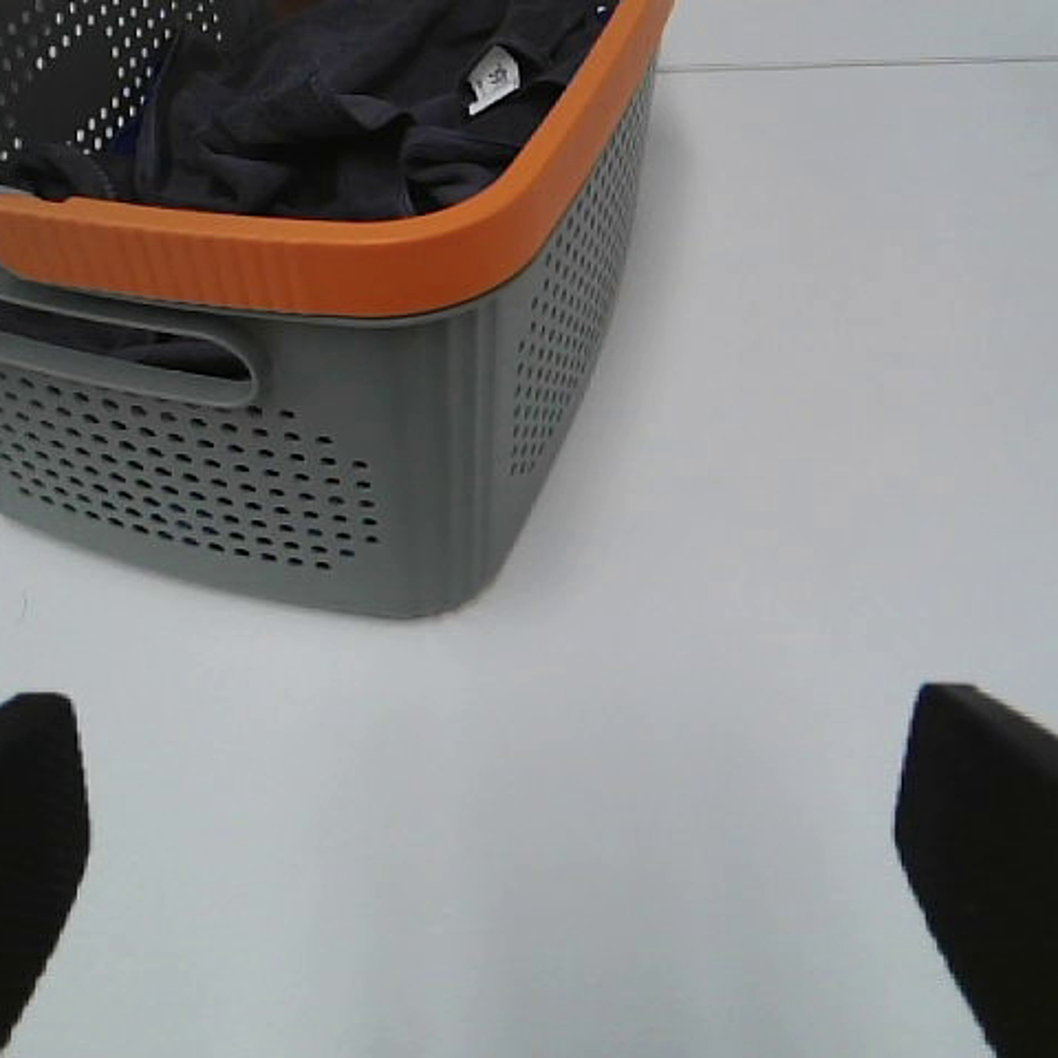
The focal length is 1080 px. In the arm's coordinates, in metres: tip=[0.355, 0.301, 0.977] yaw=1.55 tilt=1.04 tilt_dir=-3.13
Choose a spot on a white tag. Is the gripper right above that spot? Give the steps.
White tag: pixel (492, 82)
Going straight down, the gripper lands: below the image
Gap right in the image ≈ -0.005 m
Gap up in the image ≈ 0.400 m
Image right, in the arm's axes = (cos(yaw), sin(yaw)) = (cos(1.55), sin(1.55)) = (0.021, 1.000)
Image up, in the arm's axes = (-sin(yaw), cos(yaw)) = (-1.000, 0.021)
Move = gap right * image right + gap up * image up = -0.005 * (0.021, 1.000) + 0.400 * (-1.000, 0.021) = (-0.400, 0.003) m
Target = tip + move = (0.355, 0.301) + (-0.400, 0.003) = (-0.045, 0.304) m
Distance to move = sqrt((-0.400)^2 + 0.003^2) = 0.400 m
Lined up (within 0.02 m)? 0.400 >= 0.02, so no
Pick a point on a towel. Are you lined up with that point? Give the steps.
Towel: pixel (344, 113)
Going straight down, the gripper lands: below the image
Gap right in the image ≈ -0.070 m
Gap up in the image ≈ 0.379 m
Image right, in the arm's axes = (cos(yaw), sin(yaw)) = (cos(1.55), sin(1.55)) = (0.021, 1.000)
Image up, in the arm's axes = (-sin(yaw), cos(yaw)) = (-1.000, 0.021)
Move = gap right * image right + gap up * image up = -0.070 * (0.021, 1.000) + 0.379 * (-1.000, 0.021) = (-0.380, -0.062) m
Target = tip + move = (0.355, 0.301) + (-0.380, -0.062) = (-0.025, 0.239) m
Distance to move = sqrt((-0.380)^2 + (-0.062)^2) = 0.385 m
Lined up (within 0.02 m)? 0.385 >= 0.02, so no
